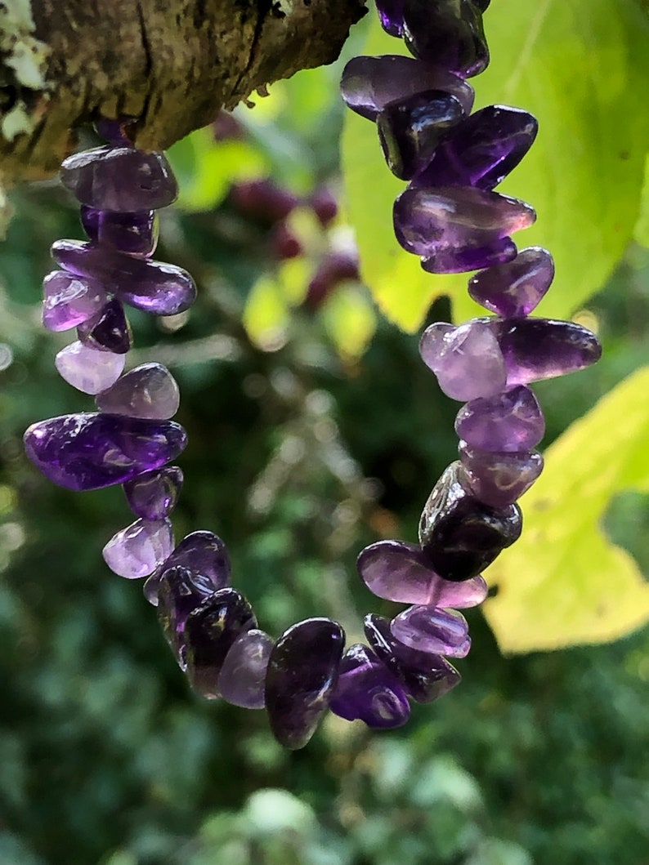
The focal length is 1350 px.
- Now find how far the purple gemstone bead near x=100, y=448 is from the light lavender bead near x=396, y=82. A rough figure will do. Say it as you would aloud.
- Four centimetres.
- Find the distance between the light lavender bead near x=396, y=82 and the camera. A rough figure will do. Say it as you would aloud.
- Ten centimetres.
